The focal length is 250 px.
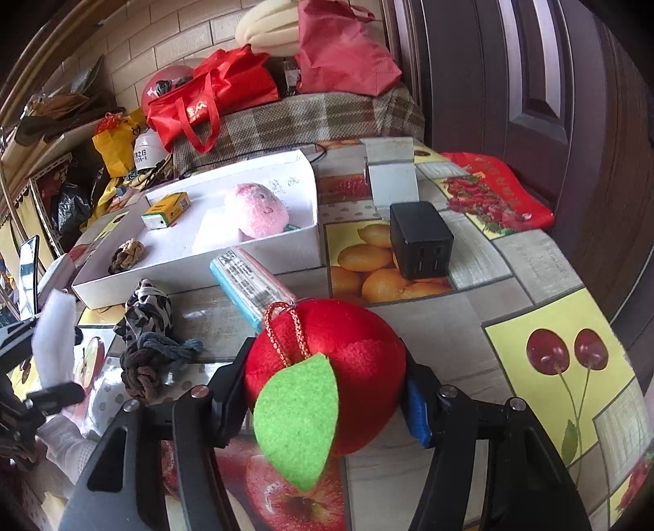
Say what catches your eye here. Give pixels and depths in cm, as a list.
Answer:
- black cube [421, 244]: 17.0 cm
- yellow box [167, 208]: 31.1 cm
- blue packet [249, 281]: 13.7 cm
- knotted cloth [126, 253]: 24.3 cm
- tray [204, 269]: 19.6 cm
- red plush apple [348, 360]: 7.9 cm

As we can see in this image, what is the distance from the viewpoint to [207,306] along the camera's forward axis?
0.644ft

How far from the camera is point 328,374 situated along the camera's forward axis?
0.069 m

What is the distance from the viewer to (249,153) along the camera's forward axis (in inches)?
24.86

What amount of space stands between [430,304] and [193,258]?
18.8cm

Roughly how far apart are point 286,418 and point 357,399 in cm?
2.5

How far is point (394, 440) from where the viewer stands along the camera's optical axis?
0.348ft

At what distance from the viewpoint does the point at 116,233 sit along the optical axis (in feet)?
0.922

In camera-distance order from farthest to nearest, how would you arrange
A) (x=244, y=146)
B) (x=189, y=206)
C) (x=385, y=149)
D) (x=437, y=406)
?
(x=244, y=146) > (x=189, y=206) > (x=385, y=149) > (x=437, y=406)

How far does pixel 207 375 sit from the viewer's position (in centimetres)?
14.9

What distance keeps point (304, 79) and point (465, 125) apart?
46.3cm

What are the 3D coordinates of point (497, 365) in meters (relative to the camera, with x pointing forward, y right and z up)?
(0.122, 0.108, -0.056)

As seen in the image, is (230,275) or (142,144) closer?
(230,275)

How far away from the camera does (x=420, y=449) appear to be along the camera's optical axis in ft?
0.325

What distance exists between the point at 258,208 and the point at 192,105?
584 mm

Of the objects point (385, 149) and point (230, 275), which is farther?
point (385, 149)

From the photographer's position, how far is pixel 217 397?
0.071 m

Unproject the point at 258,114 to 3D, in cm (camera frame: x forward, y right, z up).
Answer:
(55.7, -17.6, 43.2)
